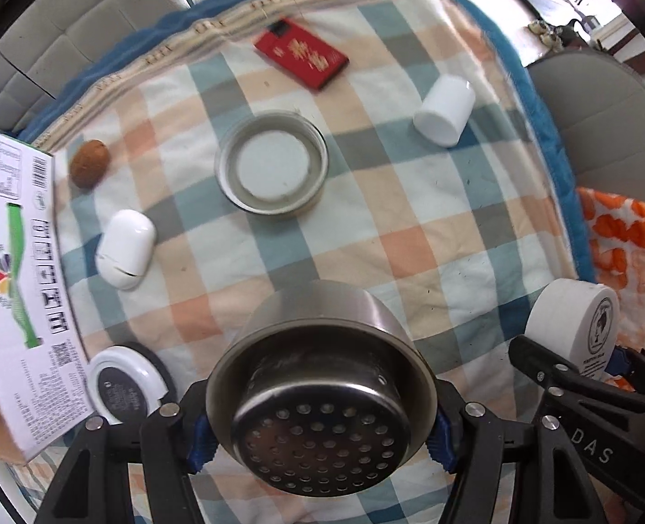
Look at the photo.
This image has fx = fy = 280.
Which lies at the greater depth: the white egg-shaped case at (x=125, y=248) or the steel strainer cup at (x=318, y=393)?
The white egg-shaped case.
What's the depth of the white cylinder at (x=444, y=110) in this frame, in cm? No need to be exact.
About 15 cm.
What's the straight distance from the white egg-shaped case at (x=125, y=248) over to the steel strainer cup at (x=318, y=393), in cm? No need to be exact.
About 17 cm.
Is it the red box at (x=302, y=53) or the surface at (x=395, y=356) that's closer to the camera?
The surface at (x=395, y=356).
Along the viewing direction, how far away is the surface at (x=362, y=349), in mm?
About 82 mm.
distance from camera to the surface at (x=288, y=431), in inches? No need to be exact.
About 3 in.
